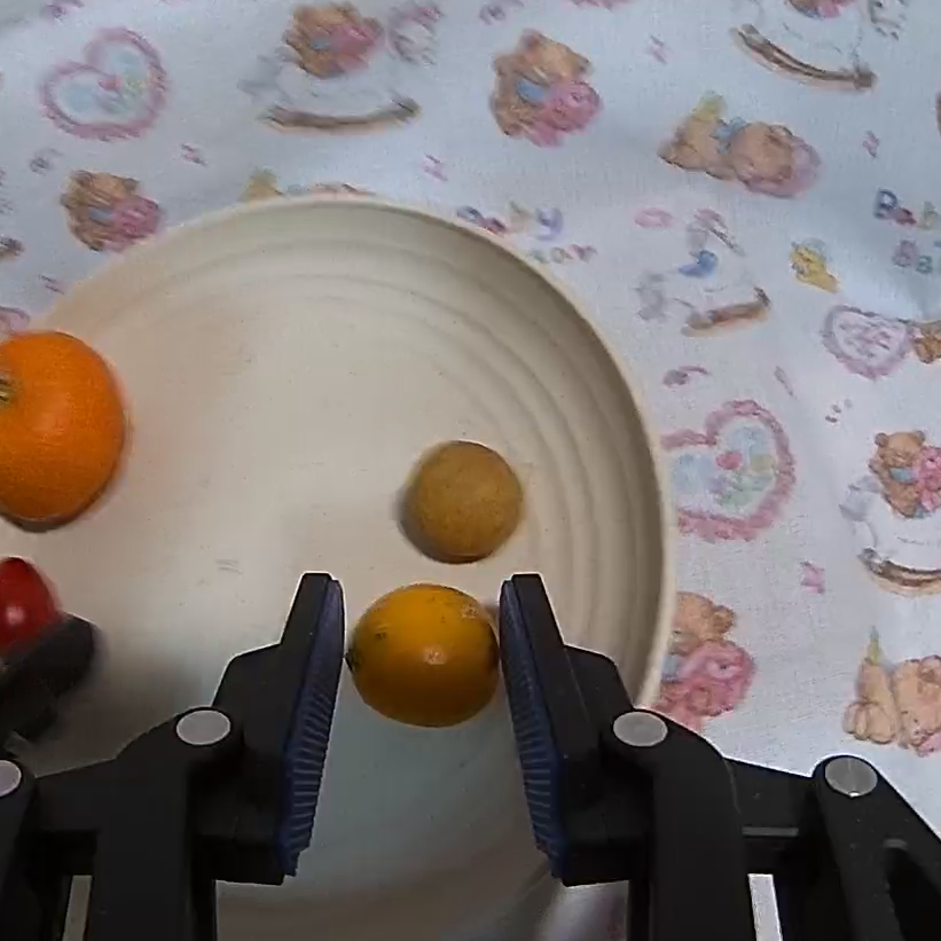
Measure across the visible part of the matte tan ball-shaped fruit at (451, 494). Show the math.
True size ≈ 2.5 cm
Opposite edges: (418, 461), (503, 546)
Size in pixels = √((503 − 418)² + (546 − 461)²) = 120 px
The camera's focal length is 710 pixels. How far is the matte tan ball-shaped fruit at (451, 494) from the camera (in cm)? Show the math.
Depth = focal length × true size / size in pixels = 710 × 2.5 / 120 = 14.8 cm
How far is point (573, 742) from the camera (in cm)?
7.6
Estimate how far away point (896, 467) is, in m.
0.149
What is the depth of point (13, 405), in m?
0.154
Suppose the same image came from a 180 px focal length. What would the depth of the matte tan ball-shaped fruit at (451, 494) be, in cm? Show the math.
Depth = focal length × true size / size in pixels = 180 × 2.5 / 120 = 3.8 cm
